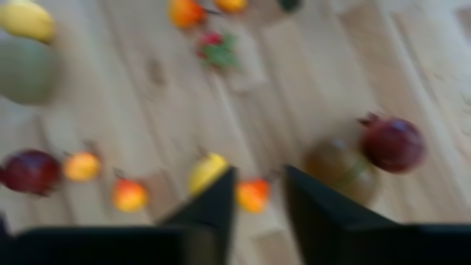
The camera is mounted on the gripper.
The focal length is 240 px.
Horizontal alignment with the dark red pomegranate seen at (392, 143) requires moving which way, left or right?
right
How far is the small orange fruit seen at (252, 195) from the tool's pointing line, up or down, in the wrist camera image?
7.6 cm down
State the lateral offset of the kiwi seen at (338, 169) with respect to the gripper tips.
7.0 cm right
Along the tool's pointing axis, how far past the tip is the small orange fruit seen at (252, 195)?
about 9.1 cm
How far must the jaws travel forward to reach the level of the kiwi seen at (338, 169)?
about 7.8 cm
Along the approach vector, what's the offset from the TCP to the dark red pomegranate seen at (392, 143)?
about 8.0 cm
